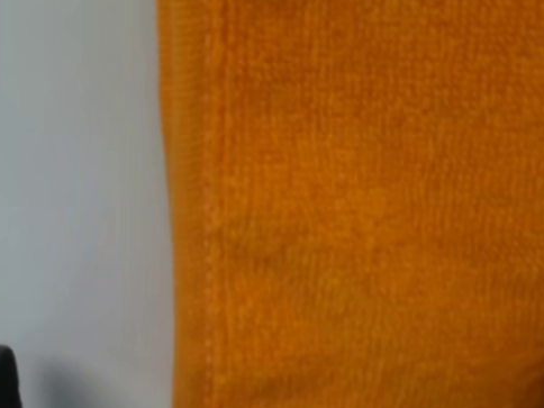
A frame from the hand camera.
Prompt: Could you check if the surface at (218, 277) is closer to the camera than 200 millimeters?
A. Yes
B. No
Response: A

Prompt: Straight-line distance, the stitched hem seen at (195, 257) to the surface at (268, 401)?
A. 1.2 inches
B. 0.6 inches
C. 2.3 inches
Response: A

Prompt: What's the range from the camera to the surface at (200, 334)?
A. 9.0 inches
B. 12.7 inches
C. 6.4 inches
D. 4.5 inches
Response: D

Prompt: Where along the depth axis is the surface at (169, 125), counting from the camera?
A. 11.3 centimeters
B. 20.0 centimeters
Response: A

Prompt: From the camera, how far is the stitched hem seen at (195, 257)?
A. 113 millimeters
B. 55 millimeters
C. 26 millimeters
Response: A

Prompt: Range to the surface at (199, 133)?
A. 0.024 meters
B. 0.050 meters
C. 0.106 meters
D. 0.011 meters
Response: C

